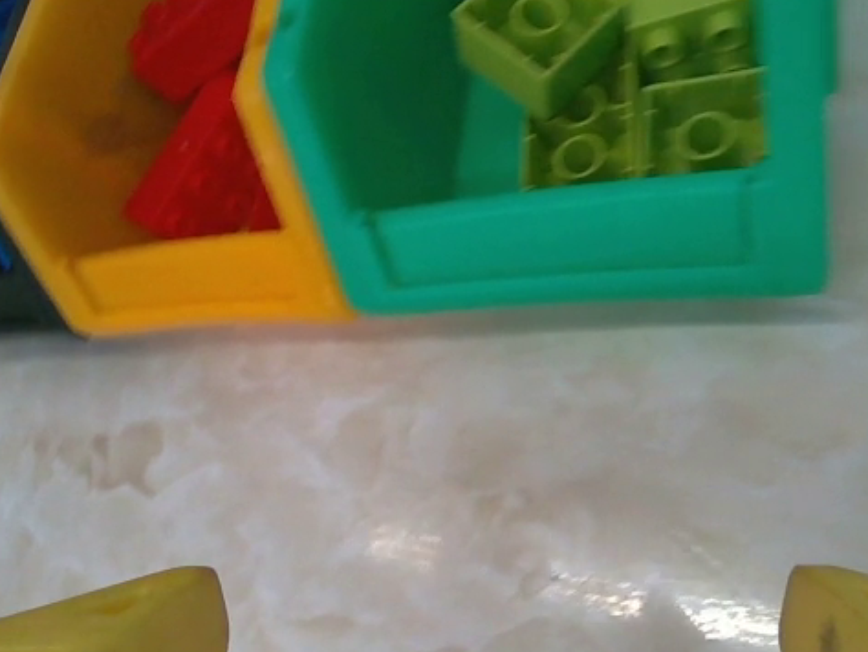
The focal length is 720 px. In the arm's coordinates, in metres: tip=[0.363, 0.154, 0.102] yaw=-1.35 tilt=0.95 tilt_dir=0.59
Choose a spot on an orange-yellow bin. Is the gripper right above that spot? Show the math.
Orange-yellow bin: at (70, 136)
Where the gripper would land: (677, 618)
Error right in the picture ≈ -0.175 m
Error up in the picture ≈ 0.154 m
Picture right, in the arm's axes = (cos(yaw), sin(yaw)) = (cos(-1.35), sin(-1.35)) = (0.219, -0.976)
Picture up, in the arm's axes = (-sin(yaw), cos(yaw)) = (0.976, 0.219)
Move = error right · picture right + error up · picture up = -0.175 · (0.219, -0.976) + 0.154 · (0.976, 0.219) = (0.112, 0.205) m
Goal = tip + move = (0.363, 0.154) + (0.112, 0.205) = (0.475, 0.359) m
Length of the move = √(0.112² + 0.205²) = 0.234 m
Lined up (within 0.02 m)? 0.234 ≥ 0.02, so no
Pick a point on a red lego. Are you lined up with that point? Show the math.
Red lego: at (200, 187)
Where the gripper would land: (677, 618)
Error right in the picture ≈ -0.142 m
Error up in the picture ≈ 0.142 m
Picture right, in the arm's axes = (cos(yaw), sin(yaw)) = (cos(-1.35), sin(-1.35)) = (0.219, -0.976)
Picture up, in the arm's axes = (-sin(yaw), cos(yaw)) = (0.976, 0.219)
Move = error right · picture right + error up · picture up = -0.142 · (0.219, -0.976) + 0.142 · (0.976, 0.219) = (0.107, 0.170) m
Goal = tip + move = (0.363, 0.154) + (0.107, 0.170) = (0.470, 0.324) m
Length of the move = √(0.107² + 0.170²) = 0.201 m
Lined up (within 0.02 m)? 0.201 ≥ 0.02, so no
